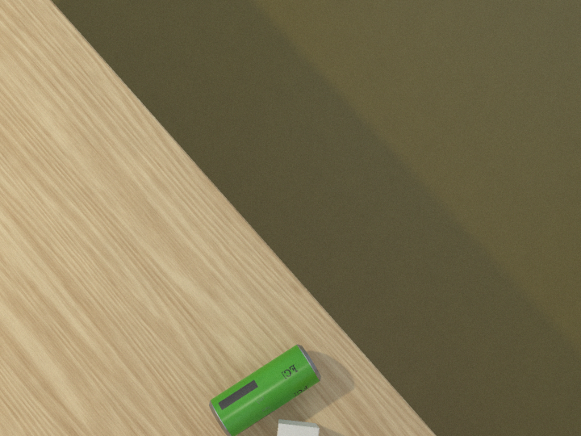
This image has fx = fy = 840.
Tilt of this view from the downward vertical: 11 deg
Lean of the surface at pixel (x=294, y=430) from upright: 90 deg
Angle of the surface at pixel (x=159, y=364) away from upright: 90 deg
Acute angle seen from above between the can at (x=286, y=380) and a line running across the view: 32 deg
